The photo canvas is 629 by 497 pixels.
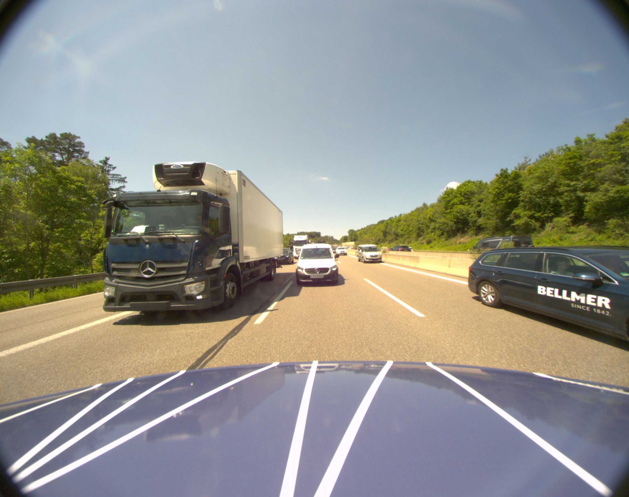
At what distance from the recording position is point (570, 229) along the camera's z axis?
32.2 meters

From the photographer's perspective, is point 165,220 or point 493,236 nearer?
point 165,220

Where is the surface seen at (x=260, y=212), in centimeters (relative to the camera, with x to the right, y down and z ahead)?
(-221, -153, 876)

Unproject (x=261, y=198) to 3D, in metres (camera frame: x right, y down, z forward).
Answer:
(-2.22, -2.12, 8.99)

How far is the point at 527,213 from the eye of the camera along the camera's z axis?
37.8m

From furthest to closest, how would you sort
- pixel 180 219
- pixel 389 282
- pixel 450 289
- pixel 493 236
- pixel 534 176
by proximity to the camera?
1. pixel 493 236
2. pixel 534 176
3. pixel 389 282
4. pixel 450 289
5. pixel 180 219

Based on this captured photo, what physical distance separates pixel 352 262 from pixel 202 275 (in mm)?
19622

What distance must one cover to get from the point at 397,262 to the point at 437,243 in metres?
53.4

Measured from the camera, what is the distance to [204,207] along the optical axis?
4992 millimetres

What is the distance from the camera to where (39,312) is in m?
6.64

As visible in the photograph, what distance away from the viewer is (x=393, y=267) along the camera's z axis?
17189 mm

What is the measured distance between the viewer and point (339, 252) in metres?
42.6

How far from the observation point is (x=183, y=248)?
15.0 feet

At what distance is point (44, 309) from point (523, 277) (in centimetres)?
1326

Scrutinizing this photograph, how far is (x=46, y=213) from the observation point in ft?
54.8

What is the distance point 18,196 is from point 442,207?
75.1 metres

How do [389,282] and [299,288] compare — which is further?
[389,282]

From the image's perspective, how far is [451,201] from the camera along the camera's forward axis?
205 ft

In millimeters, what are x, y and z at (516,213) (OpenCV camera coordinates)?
(35917, -6675, 39442)

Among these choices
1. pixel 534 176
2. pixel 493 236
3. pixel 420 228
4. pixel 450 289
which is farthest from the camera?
pixel 420 228

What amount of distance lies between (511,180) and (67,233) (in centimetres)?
6412

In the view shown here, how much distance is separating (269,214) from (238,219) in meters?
3.93

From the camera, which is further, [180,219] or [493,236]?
[493,236]
